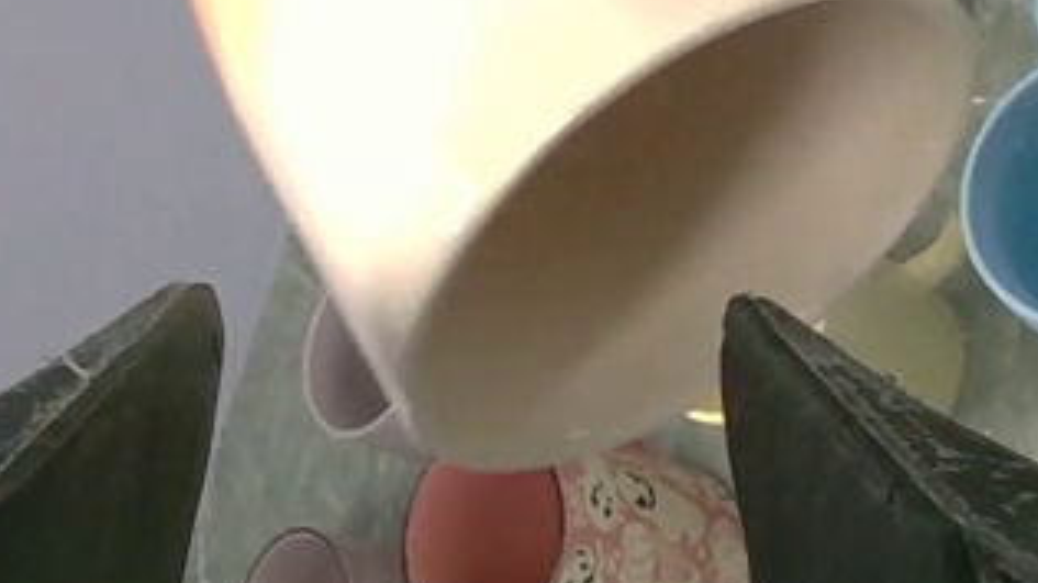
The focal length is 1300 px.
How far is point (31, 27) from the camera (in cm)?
72.9
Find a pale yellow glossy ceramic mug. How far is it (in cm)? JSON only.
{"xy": [575, 74], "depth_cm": 13.8}
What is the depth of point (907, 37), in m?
0.167
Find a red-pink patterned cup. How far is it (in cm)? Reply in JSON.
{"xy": [604, 561], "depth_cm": 45.7}
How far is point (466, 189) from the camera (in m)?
0.140
